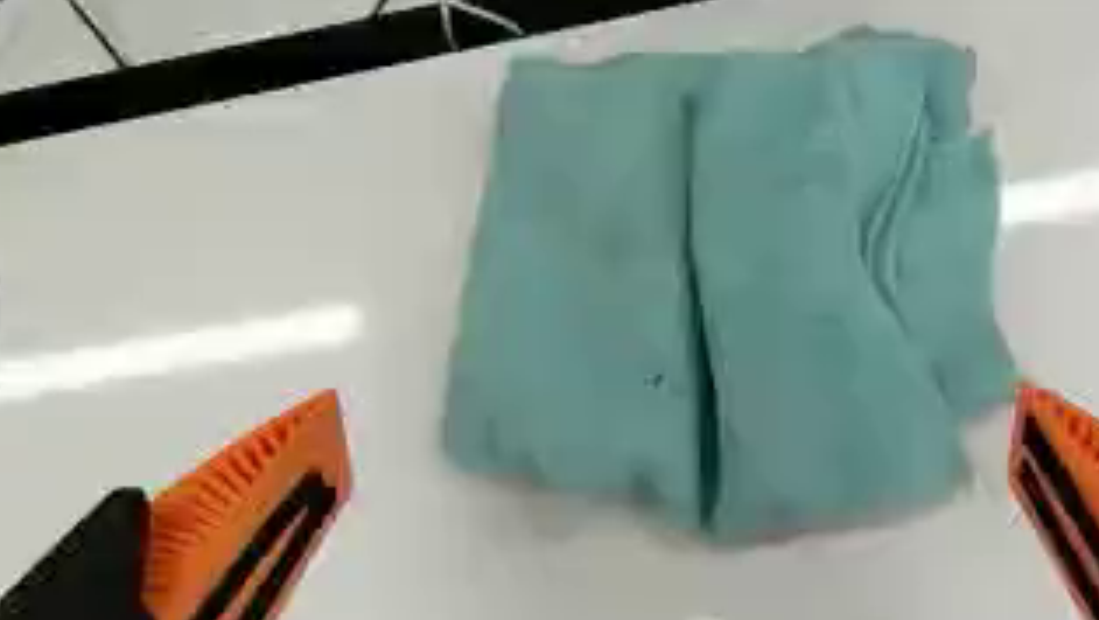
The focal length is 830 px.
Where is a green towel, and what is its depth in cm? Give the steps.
Location: (726, 317)
Endpoints: (459, 314), (990, 270)
Size in pixels = √((990 − 459)² + (314 − 270)²) = 533 px
Actual size ≈ 21.2 cm
Distance from the camera = focal length × actual size ÷ size in pixels = 830 × 21.2 ÷ 533 = 33.0 cm
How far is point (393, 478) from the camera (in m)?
0.33
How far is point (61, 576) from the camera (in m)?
0.11
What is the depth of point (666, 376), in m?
0.31
